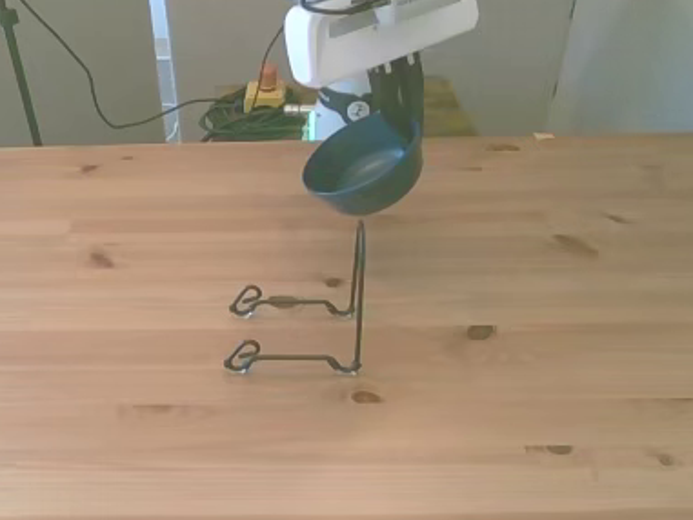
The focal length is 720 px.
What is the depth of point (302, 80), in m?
0.66
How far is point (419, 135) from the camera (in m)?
0.71
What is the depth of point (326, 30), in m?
0.64
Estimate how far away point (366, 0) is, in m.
0.65
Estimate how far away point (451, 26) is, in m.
0.69
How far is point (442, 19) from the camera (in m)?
0.69
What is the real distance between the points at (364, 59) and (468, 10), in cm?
12.4
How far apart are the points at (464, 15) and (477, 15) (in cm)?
1.6
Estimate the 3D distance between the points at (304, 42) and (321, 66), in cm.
2.7
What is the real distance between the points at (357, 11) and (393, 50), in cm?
5.2
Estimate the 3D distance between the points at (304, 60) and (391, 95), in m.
0.10
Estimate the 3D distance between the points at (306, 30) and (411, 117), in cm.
15.0
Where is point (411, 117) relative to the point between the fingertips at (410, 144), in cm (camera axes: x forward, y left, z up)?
-2.0, 0.3, 2.5
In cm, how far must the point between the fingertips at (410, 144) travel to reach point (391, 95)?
6.2
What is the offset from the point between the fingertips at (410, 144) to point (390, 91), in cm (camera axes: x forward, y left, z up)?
-3.6, 2.7, 4.8
